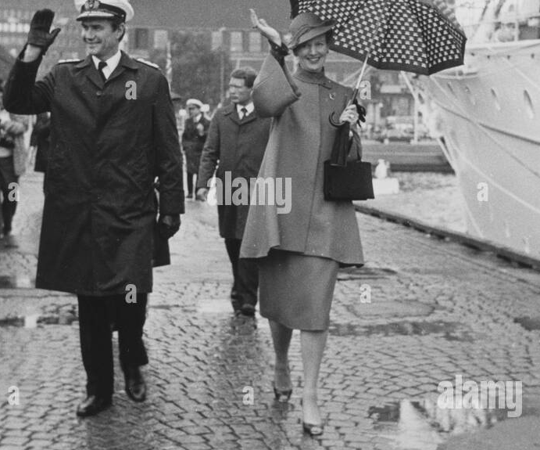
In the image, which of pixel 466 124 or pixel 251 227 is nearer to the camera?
pixel 251 227

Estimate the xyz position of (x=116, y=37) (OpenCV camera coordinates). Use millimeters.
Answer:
(-736, -897, 6012)

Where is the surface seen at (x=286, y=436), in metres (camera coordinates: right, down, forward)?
(0.07, 0.96, 5.72)

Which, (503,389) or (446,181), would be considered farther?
(446,181)

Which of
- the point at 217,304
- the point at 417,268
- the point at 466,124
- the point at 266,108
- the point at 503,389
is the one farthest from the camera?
the point at 466,124

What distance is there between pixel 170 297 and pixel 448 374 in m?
3.73

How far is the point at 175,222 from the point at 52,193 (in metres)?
0.62

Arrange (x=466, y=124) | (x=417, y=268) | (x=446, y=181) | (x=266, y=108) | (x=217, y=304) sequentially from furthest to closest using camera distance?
(x=446, y=181)
(x=466, y=124)
(x=417, y=268)
(x=217, y=304)
(x=266, y=108)

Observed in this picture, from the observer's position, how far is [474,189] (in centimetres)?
2058

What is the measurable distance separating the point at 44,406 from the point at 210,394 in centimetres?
88

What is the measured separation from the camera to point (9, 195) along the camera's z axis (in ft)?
51.0

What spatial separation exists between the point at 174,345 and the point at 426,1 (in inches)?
118

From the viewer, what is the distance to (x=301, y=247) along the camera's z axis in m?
5.81

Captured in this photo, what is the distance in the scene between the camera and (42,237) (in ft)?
19.7

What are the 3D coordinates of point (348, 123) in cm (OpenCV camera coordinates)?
(36, -47, 584)

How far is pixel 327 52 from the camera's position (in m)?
5.94

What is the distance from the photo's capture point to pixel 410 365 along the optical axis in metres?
7.48

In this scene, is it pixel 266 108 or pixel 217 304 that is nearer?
pixel 266 108

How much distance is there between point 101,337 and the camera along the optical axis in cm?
608

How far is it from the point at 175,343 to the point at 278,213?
2.50 m

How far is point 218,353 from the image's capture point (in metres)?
7.79

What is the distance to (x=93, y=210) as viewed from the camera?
589cm

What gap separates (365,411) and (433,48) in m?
1.83
